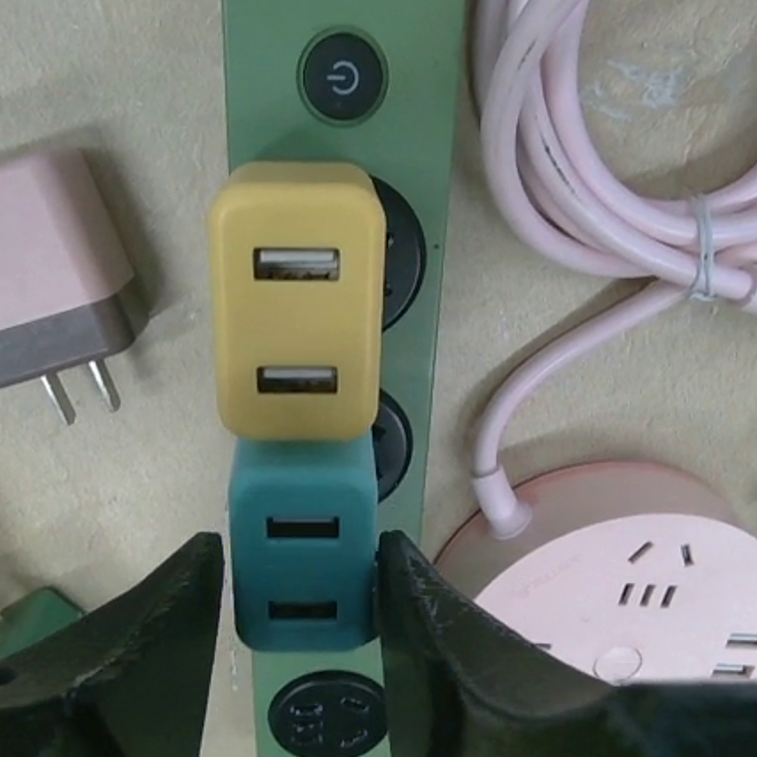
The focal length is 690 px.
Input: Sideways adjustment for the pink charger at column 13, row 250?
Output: 60 mm left.
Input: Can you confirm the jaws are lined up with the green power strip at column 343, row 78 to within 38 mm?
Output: No.
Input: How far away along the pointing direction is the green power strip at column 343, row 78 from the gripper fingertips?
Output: Roughly 55 mm.
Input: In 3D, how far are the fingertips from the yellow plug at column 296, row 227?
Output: Roughly 74 mm.
